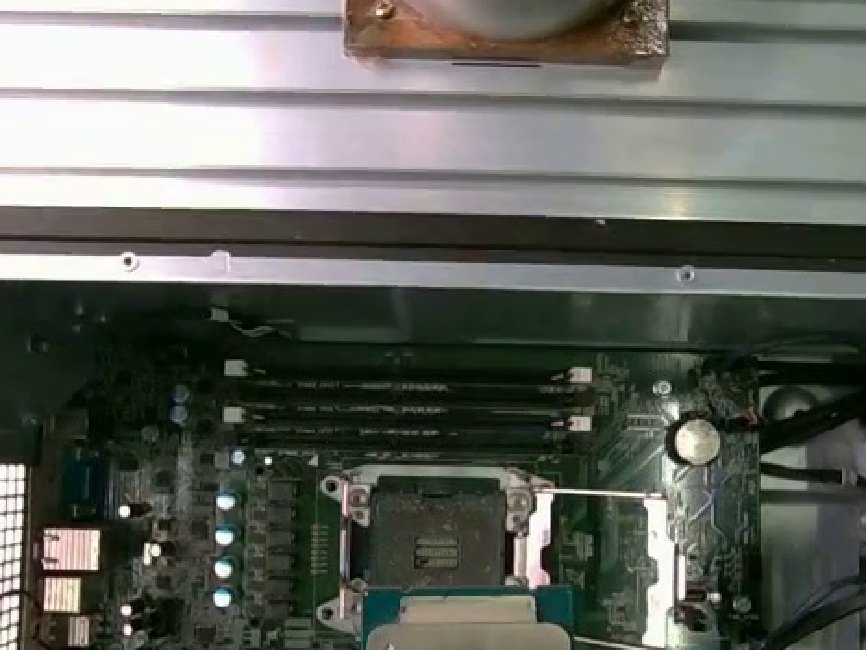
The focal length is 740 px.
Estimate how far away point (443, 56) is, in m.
0.354
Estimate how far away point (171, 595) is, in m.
0.321
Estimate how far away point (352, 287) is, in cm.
18.4
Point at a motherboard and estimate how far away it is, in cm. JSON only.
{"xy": [261, 478], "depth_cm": 32.5}
